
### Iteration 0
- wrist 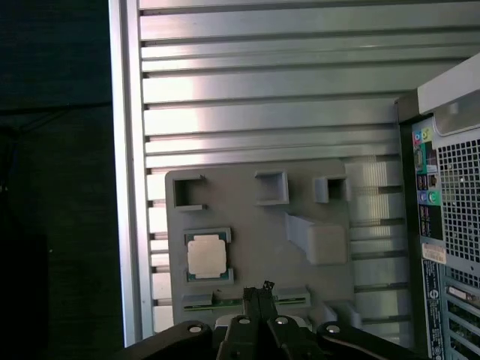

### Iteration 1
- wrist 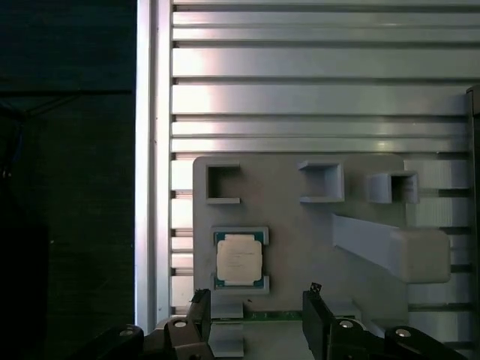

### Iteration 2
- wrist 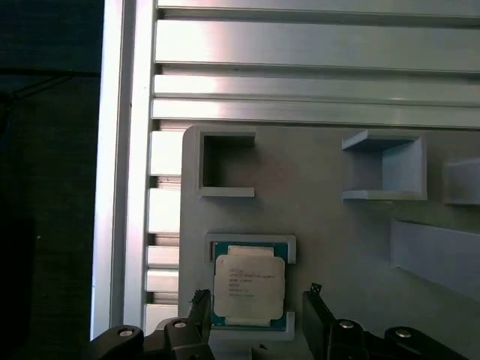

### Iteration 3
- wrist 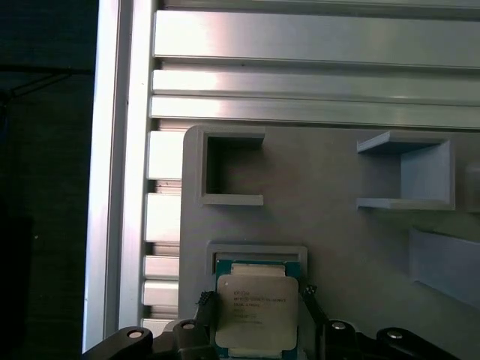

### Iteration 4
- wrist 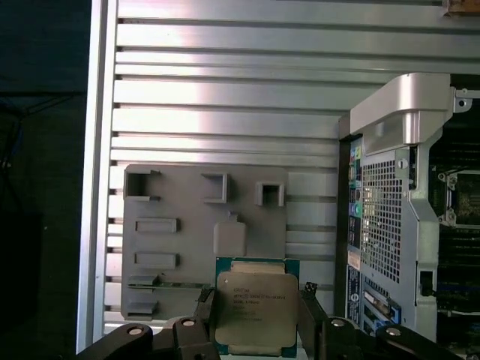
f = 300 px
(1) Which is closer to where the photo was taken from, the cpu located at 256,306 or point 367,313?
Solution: cpu located at 256,306
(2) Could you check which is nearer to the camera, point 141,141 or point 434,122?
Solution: point 434,122
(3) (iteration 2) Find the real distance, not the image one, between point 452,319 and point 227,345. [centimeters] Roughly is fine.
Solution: 15
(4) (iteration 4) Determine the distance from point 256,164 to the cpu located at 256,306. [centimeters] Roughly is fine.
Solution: 27
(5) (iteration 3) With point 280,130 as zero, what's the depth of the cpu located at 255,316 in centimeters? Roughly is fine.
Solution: -3
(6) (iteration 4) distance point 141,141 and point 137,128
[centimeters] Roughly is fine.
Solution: 2
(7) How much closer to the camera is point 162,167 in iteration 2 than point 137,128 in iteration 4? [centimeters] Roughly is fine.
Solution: 20
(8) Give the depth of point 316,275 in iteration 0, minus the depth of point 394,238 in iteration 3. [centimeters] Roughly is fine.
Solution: 17
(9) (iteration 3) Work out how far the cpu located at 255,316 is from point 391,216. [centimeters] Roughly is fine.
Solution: 10
